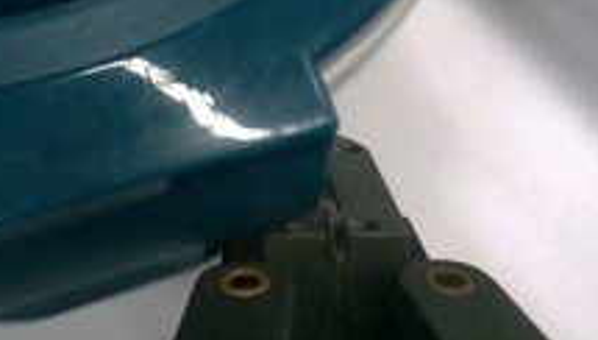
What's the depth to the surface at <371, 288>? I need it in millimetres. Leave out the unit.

80

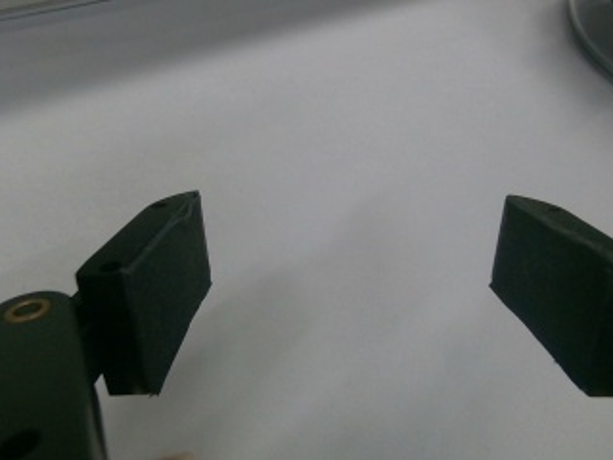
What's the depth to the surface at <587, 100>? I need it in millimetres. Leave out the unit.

230

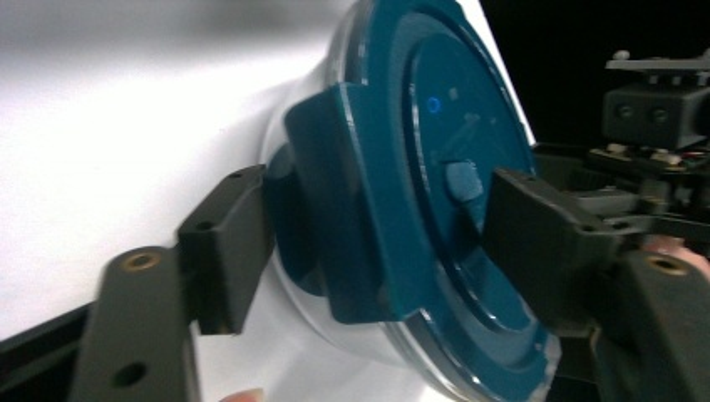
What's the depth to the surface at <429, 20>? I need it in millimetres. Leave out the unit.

113

